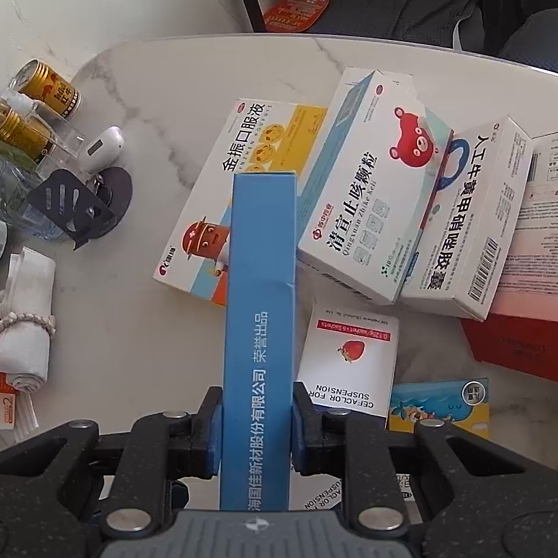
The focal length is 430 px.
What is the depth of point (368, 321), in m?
0.270
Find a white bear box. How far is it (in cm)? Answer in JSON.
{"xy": [373, 189], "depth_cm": 25.2}
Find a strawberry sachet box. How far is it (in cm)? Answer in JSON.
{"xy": [353, 361], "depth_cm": 25.7}
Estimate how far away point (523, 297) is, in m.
0.205
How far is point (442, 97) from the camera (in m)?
0.322
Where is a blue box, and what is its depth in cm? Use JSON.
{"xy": [261, 333], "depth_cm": 12.4}
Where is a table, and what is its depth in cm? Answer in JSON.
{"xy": [115, 333], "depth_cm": 38.9}
